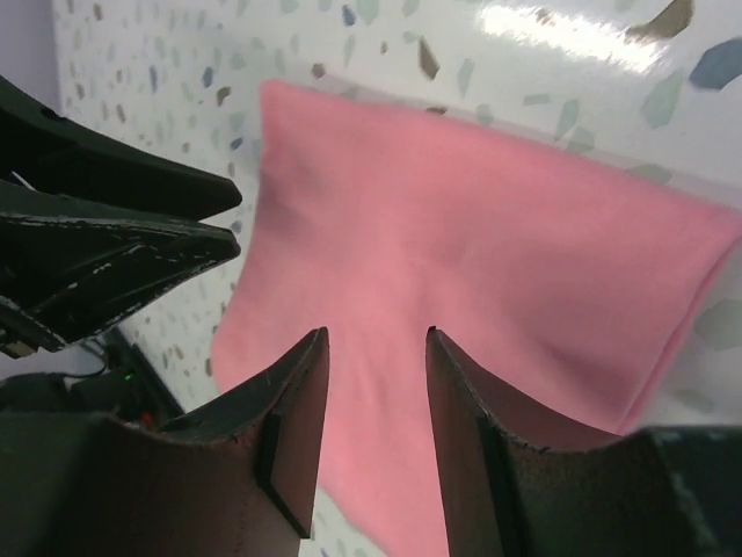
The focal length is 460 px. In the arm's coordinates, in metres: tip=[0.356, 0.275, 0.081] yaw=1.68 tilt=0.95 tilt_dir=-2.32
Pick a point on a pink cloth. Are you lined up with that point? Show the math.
Pink cloth: at (406, 221)
Going straight down, the gripper lands at: (465, 309)
Offset right in the image ≈ -0.033 m
Offset up in the image ≈ 0.034 m
Image right, in the arm's axes = (cos(yaw), sin(yaw)) = (cos(1.68), sin(1.68)) = (-0.109, 0.994)
Image up, in the arm's axes = (-sin(yaw), cos(yaw)) = (-0.994, -0.109)
Move = offset right × image right + offset up × image up = -0.033 × (-0.109, 0.994) + 0.034 × (-0.994, -0.109) = (-0.030, -0.037) m
Target = tip + move = (0.356, 0.275) + (-0.030, -0.037) = (0.326, 0.238) m
Distance to move = √((-0.030)² + (-0.037)²) = 0.048 m
Lined up (within 0.02 m)? 0.048 ≥ 0.02, so no
